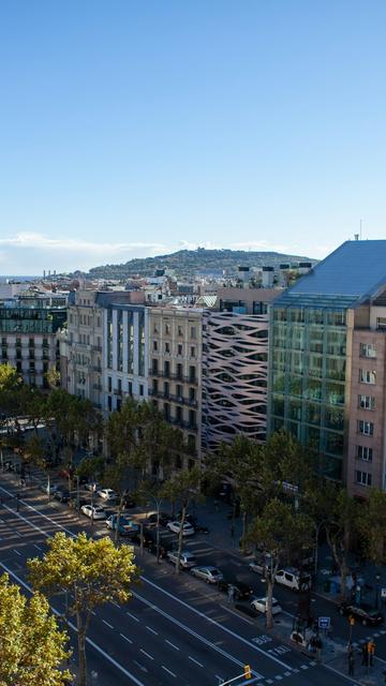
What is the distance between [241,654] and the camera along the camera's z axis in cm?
5681

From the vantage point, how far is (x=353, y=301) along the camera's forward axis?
79.6 meters

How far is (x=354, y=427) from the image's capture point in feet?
257

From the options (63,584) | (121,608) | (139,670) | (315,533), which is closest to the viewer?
(63,584)

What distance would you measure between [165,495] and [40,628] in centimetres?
3935

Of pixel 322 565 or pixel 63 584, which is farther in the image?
pixel 322 565

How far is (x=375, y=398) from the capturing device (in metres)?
75.6

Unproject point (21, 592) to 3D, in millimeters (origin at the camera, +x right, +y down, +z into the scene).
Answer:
(-16703, 24348, 68125)

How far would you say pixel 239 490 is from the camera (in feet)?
245

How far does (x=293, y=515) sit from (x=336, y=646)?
40.9 feet

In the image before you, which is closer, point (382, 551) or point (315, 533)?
point (382, 551)

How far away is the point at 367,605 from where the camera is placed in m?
65.4

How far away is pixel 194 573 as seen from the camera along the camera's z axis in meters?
73.1

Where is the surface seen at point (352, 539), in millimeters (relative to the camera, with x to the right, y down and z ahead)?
(16193, 20010, 70938)

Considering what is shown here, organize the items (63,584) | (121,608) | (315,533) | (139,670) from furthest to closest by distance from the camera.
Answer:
(315,533), (121,608), (139,670), (63,584)

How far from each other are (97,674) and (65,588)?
1003 cm

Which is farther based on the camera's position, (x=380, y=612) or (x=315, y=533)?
(x=315, y=533)

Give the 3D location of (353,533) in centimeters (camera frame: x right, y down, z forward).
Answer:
(1597, 1896, 6950)

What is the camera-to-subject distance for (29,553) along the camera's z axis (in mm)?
78938

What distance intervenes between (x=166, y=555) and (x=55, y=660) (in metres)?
43.0

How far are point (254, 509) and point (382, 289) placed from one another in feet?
94.5

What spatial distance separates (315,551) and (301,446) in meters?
11.2

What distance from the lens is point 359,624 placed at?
62.8 m
